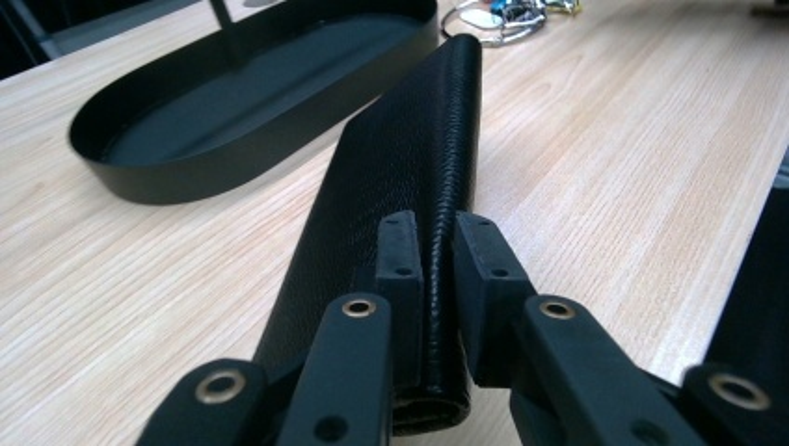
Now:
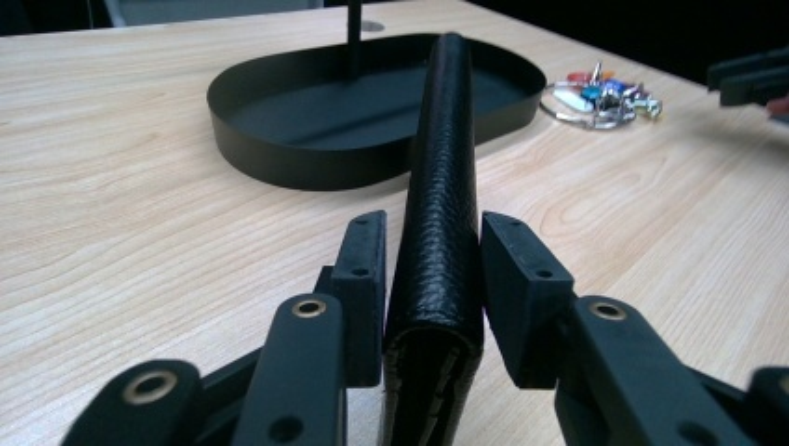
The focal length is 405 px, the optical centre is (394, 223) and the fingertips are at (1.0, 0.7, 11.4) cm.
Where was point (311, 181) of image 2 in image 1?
[198, 189]
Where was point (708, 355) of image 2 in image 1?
[606, 271]
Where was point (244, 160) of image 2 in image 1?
[125, 190]
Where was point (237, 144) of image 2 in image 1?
[115, 176]
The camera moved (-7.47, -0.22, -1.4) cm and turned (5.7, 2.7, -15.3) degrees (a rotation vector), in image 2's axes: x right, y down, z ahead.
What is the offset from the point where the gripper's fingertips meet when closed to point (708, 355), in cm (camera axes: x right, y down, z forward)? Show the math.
Match in image 1: (606, 271)
Lens distortion: small
Corrected for the turn = (606, 271) rotated by (-5.7, -2.7, 15.3) degrees = (562, 363)
Disparity in x = 562 − 708 = -146 px
Pixels from centre = 562 − 394 = 168 px
Depth = (focal length × move right − pixels from centre × move ahead) ÷ disparity = (405 × (-7.47) − 168 × (-1.4)) ÷ (-146) = (-3025.35 − (-235.2)) ÷ (-146) = -2790.15 ÷ (-146) = 19.1 cm
Right of the camera ≈ 14.9 cm
Down from the camera ≈ 6.4 cm
Offset = (right, down, depth) − fingertips = (14.9, 6.4, 19.1) − (1.0, 0.7, 11.4) = (13.9, 5.7, 7.7) cm
Is that point where the fingertips would close? no
